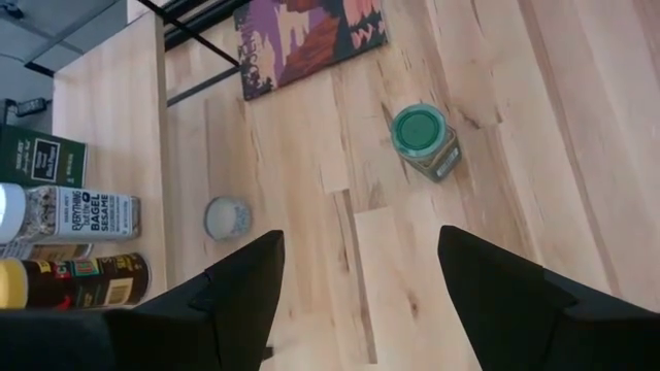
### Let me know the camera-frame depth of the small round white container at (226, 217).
~430 mm

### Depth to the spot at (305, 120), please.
~440 mm

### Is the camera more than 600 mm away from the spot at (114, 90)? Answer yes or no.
no

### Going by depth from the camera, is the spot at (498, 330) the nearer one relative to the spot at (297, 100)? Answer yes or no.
yes

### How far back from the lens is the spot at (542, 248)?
~310 mm

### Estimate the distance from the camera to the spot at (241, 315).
~73 mm

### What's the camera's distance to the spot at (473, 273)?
~85 mm

